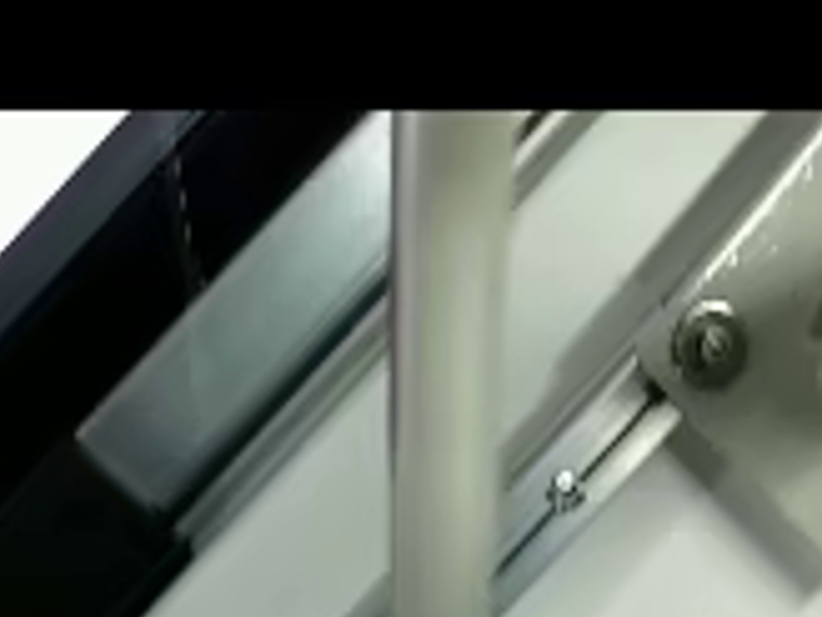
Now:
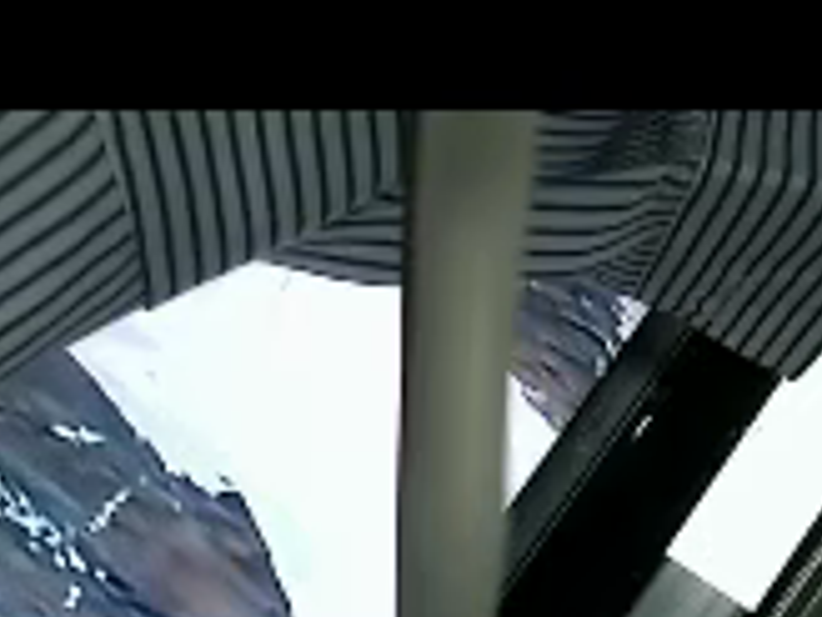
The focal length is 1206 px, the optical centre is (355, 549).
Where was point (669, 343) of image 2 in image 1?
out of view
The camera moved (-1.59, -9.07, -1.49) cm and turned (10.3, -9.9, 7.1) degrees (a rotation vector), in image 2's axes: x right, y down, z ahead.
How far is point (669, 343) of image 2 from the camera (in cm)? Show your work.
Same point in image 1: out of view, so can't triangulate
Estimated depth ~ 34.4 cm
